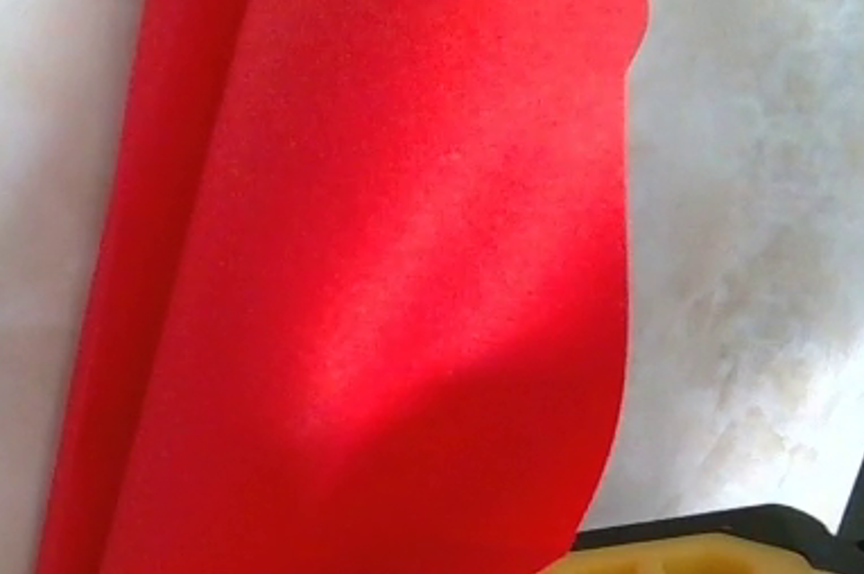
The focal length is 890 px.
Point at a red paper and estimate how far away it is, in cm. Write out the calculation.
Location: (347, 392)
Edge pixels: (100, 265), (623, 361)
Size in pixels = sqrt((623 - 100)**2 + (361 - 265)**2) = 532 px
True size ~ 5.2 cm
Depth = focal length * true size / size in pixels = 890 * 5.2 / 532 = 8.7 cm
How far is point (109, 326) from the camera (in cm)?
8.4
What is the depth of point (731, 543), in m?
0.11
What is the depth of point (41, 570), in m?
0.09
